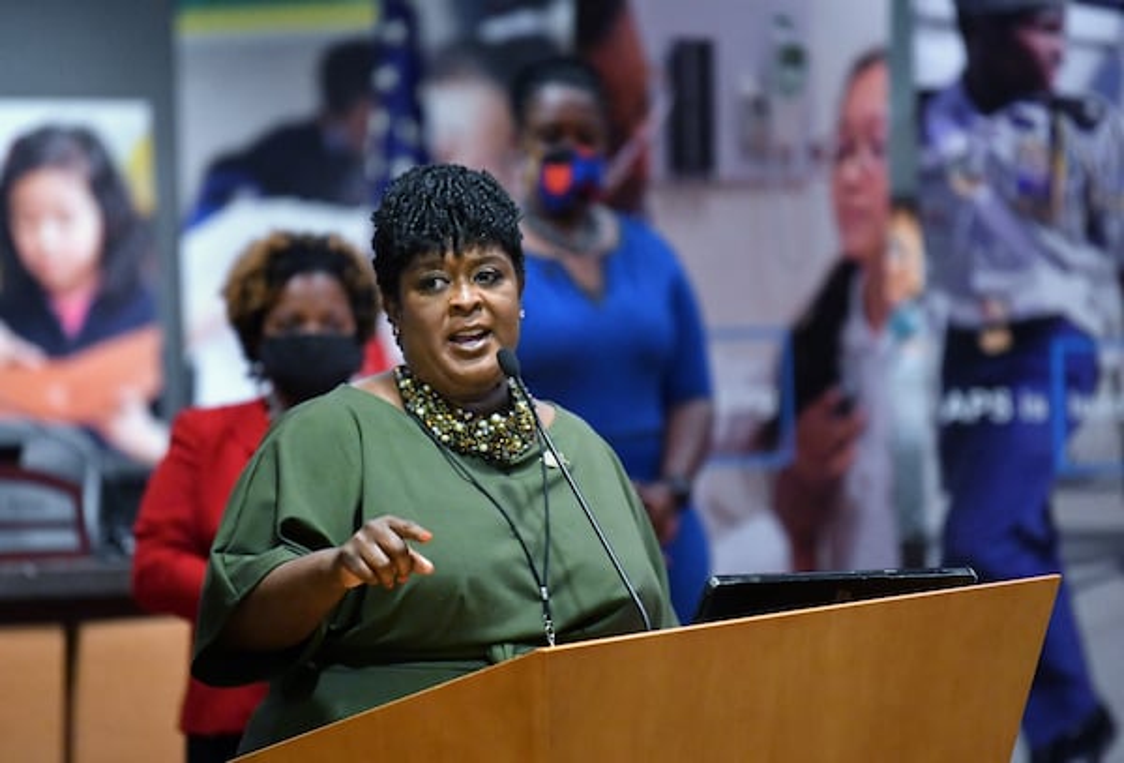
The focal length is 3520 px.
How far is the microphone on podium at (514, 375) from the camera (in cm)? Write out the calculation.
Edges: (501, 348), (647, 631)
Real span ≈ 37.8 cm
Span in pixels = √((647 - 501)² + (631 - 348)²) = 318 px
Distance = focal length · real span / span in pixels = 3520 · 37.8 / 318 = 418.4 cm
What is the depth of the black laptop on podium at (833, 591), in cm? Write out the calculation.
Edges: (699, 604), (977, 573)
Real span ≈ 31.4 cm
Span in pixels = √((977 - 699)² + (604 - 573)²) = 280 px
Distance = focal length · real span / span in pixels = 3520 · 31.4 / 280 = 394.7 cm
